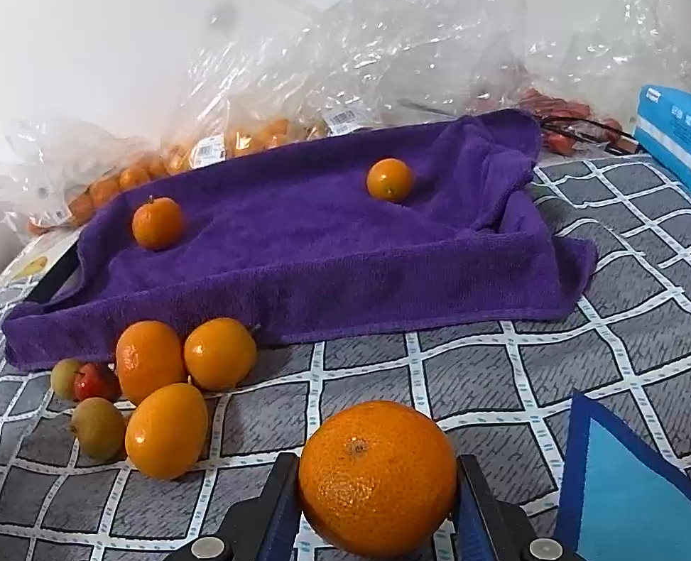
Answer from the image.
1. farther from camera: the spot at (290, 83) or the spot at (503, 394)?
Between the spot at (503, 394) and the spot at (290, 83), the one that lies farther from the camera is the spot at (290, 83).
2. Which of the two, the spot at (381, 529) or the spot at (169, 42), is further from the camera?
In this photo, of the spot at (381, 529) and the spot at (169, 42), the more distant one is the spot at (169, 42).
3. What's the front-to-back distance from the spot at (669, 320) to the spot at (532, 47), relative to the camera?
The front-to-back separation from the spot at (669, 320) back to the spot at (532, 47) is 270mm.
